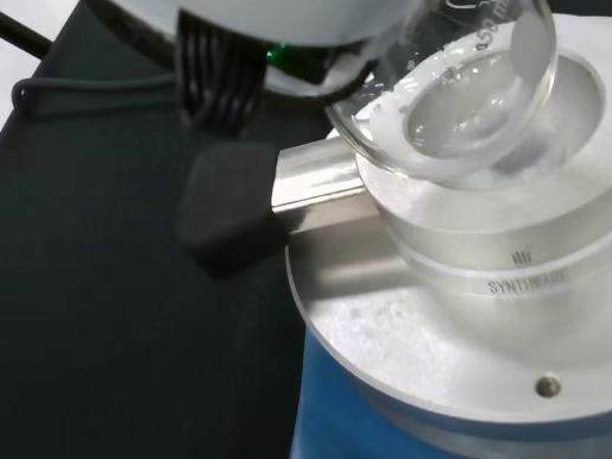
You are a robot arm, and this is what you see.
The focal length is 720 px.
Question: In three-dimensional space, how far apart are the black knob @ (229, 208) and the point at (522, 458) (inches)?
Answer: 4.1 in

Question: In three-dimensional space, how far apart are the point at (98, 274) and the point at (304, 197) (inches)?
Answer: 8.7 in

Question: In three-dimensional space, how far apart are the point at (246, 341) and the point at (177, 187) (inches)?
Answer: 4.8 in

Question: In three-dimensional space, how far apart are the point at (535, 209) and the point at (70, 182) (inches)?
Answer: 13.8 in

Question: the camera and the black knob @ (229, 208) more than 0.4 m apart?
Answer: nope

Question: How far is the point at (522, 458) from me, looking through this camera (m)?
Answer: 0.184 m

